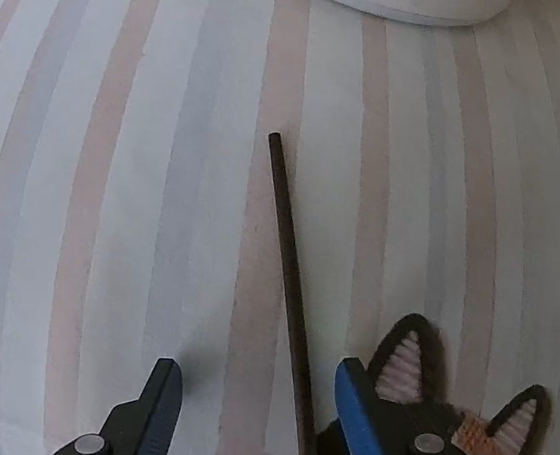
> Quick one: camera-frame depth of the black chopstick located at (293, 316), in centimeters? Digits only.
12
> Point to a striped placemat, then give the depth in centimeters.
(26, 186), 13 cm
